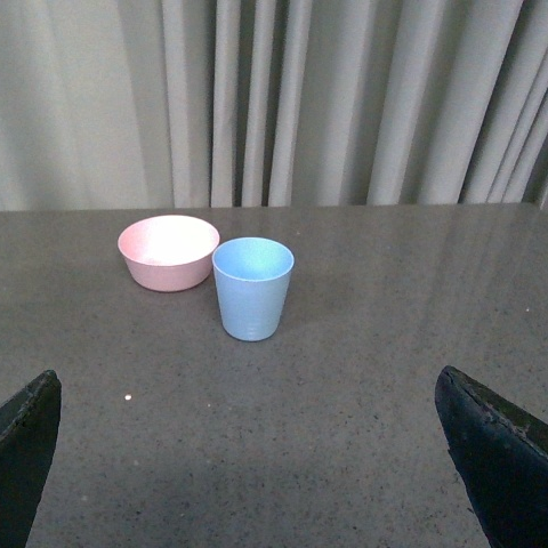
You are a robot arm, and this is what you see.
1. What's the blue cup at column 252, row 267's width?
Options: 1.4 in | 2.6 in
2.6 in
